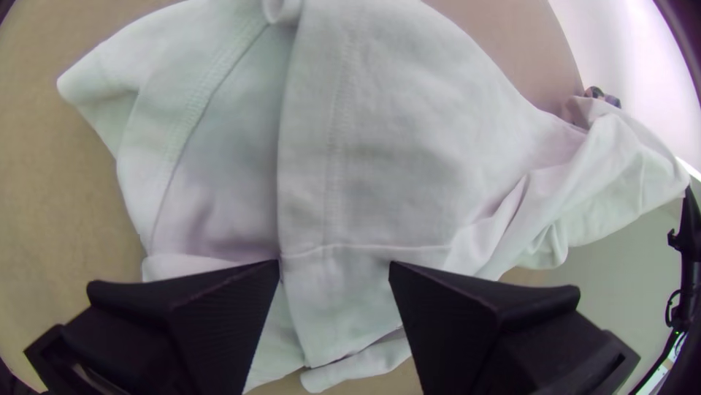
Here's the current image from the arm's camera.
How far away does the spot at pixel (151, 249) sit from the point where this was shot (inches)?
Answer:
3.8 inches
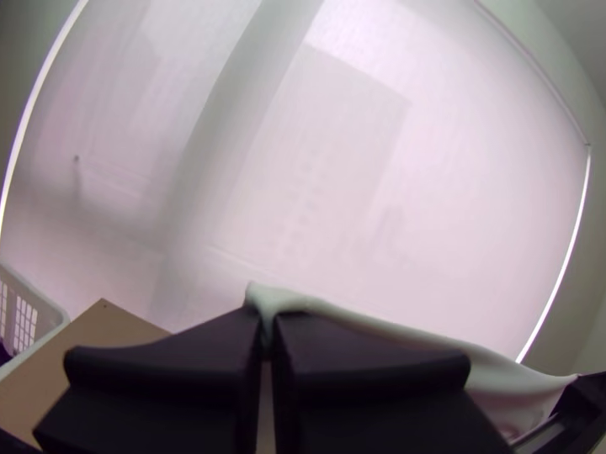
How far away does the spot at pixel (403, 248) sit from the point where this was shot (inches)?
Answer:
27.0 inches
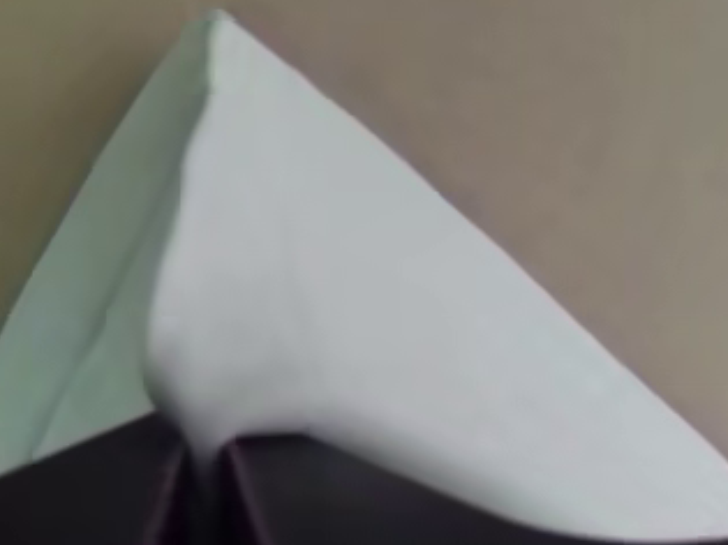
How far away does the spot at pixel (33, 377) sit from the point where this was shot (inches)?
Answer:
6.7 inches
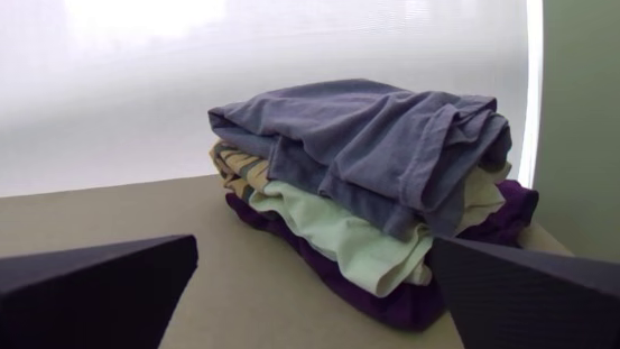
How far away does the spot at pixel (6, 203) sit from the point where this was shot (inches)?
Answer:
20.0 inches
